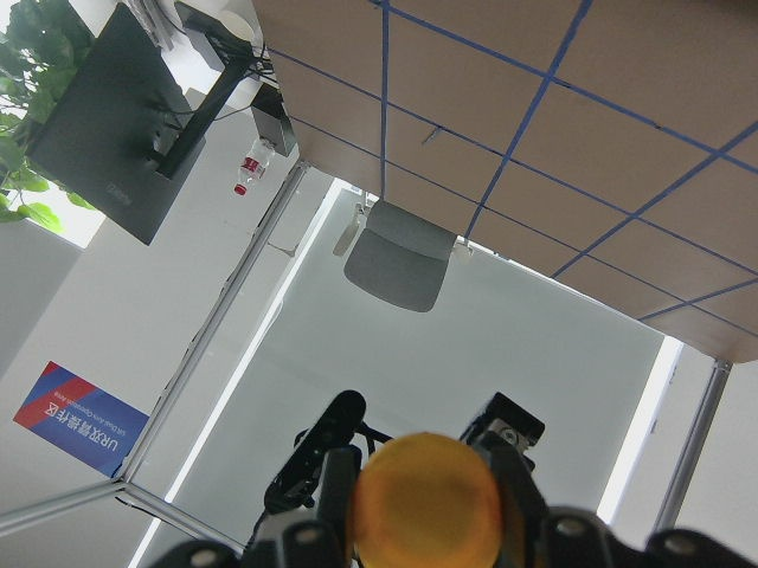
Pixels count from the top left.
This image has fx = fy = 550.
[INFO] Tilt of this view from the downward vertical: 79 deg
